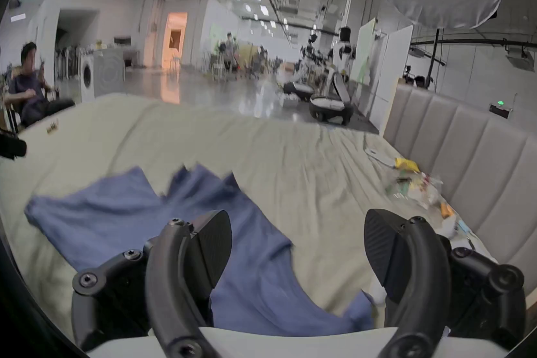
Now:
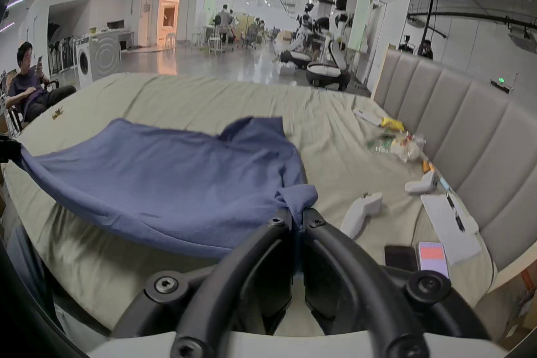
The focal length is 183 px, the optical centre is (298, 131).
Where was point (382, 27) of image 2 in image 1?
[384, 59]
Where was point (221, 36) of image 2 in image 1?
[225, 64]
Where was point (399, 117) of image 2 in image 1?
[412, 156]
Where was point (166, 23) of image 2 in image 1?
[171, 46]
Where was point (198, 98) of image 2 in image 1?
[201, 133]
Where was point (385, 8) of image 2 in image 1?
[387, 39]
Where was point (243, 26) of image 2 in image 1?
[246, 54]
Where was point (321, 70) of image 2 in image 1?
[325, 104]
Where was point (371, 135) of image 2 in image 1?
[386, 179]
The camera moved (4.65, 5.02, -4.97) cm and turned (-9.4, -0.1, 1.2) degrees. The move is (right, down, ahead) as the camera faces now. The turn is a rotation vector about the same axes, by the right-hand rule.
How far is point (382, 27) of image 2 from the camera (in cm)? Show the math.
In image 1: (384, 59)
Lens distortion: too large to triangulate
Depth by eye ≈ 281.2 cm
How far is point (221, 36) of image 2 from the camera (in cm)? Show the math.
In image 1: (225, 64)
Lens distortion: too large to triangulate
Depth by eye ≈ 497.2 cm
